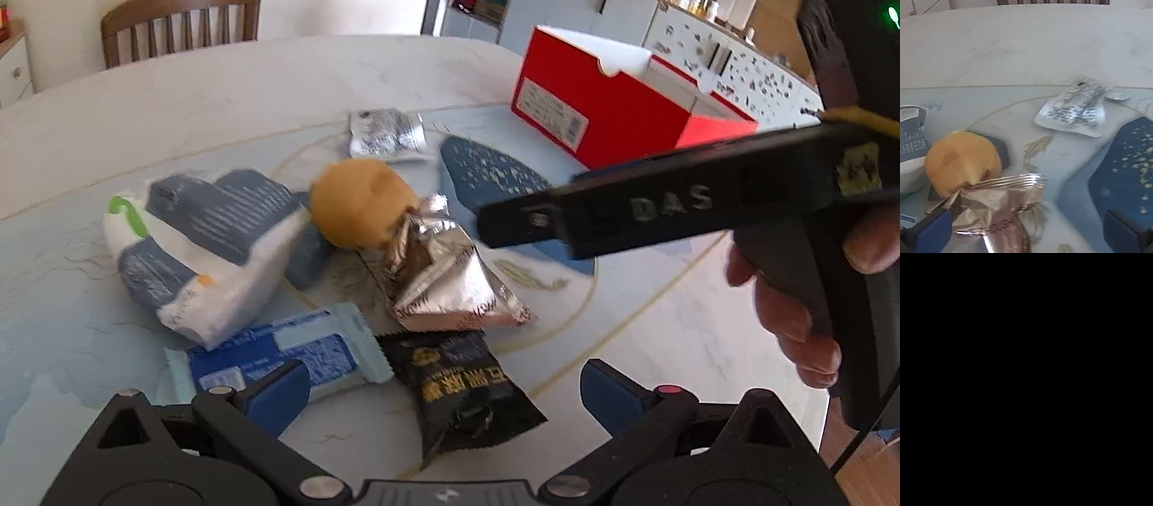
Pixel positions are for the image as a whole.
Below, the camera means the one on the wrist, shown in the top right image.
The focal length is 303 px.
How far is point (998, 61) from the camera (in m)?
0.423
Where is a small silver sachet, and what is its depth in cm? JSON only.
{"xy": [1075, 111], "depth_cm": 30.7}
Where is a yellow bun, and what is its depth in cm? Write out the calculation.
Pixel: (961, 162)
Edges: (926, 175), (995, 145)
Size in pixels = √((995 − 926)² + (175 − 145)²) = 75 px
Actual size ≈ 5.6 cm
Depth = focal length × actual size ÷ size in pixels = 303 × 5.6 ÷ 75 = 22.6 cm
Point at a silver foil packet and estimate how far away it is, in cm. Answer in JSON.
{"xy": [991, 231], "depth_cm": 18.8}
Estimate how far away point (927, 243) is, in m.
0.100
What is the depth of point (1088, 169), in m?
0.269
